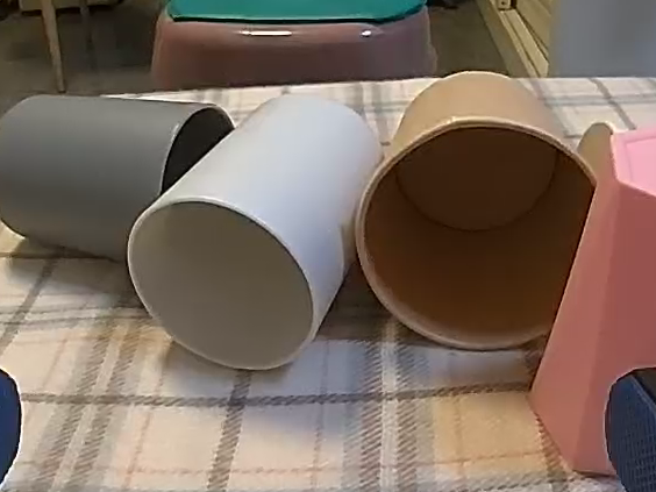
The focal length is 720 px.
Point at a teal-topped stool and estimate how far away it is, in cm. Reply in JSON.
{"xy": [236, 30], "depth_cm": 77.0}
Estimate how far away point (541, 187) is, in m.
0.291
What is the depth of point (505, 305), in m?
0.263
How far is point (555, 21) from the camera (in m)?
1.256
